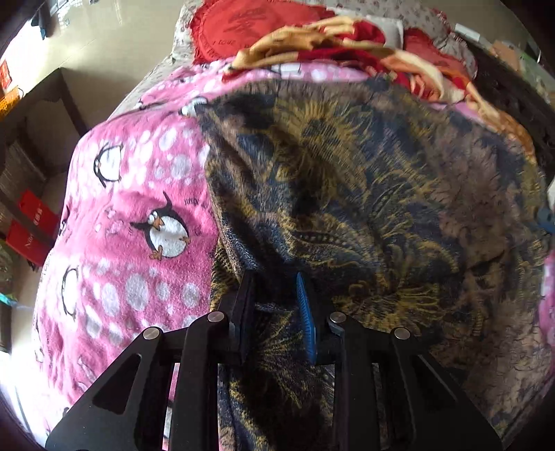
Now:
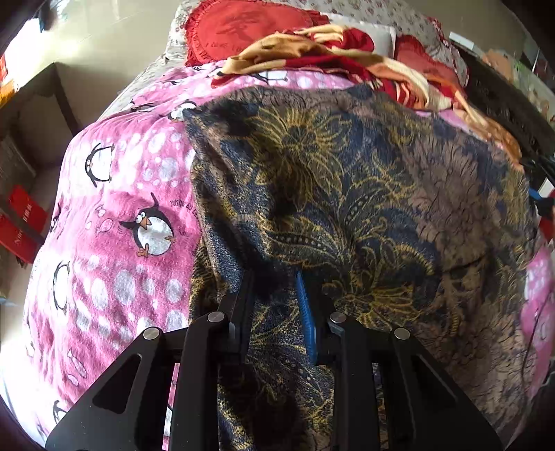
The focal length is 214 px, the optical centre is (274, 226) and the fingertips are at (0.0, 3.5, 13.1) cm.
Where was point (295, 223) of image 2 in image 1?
[319, 220]
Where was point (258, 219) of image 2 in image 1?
[281, 217]
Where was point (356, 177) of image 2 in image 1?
[379, 171]
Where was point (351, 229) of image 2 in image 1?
[377, 226]
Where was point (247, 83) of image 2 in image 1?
[259, 77]
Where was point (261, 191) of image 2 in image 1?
[283, 187]
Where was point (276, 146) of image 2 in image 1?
[296, 140]
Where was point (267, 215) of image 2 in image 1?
[290, 213]
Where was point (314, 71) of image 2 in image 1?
[327, 63]
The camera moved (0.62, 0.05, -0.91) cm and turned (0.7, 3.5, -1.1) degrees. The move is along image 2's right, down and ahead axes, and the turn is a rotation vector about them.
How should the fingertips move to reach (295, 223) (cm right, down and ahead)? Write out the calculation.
Same point in image 1: (319, 220)
Lens distortion: small
Without the rotation = (319, 220) rotated by (-0.7, -3.5, 1.1) degrees = (306, 223)
Shift in x = 306 - 295 = 11 px
Pixels from centre = 306 - 274 = 32 px
Depth = (focal length · move right - pixels from centre · move ahead) / shift = (214 · 0.62 - 32 · (-0.91)) / 11 = (132.68 - (-29.12)) / 11 = 161.8 / 11 = 14.7 cm
Right of the camera = (x - centre x) · depth / focal length = (295 - 274) · 14.7 / 214 = 1.4 cm
Down from the camera = (y - centre y) · depth / focal length = (223 - 226) · 14.7 / 214 = -0.2 cm
Offset = (right, down, depth) - fingertips = (1.4, -0.2, 14.7) - (0.0, 3.5, 13.1) = (1.4, -3.7, 1.6) cm
Would closing now pinch that exact spot? no
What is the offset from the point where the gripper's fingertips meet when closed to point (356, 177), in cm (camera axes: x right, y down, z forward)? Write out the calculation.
Same point in image 1: (379, 171)
Lens distortion: too large to triangulate
Estimated depth ≈ 15.6 cm
Right of the camera ≈ 6.4 cm
Down from the camera ≈ -3.8 cm
Offset = (right, down, depth) - fingertips = (6.4, -3.8, 15.6) - (0.0, 3.5, 13.1) = (6.4, -7.3, 2.5) cm
Would closing now pinch that exact spot? no
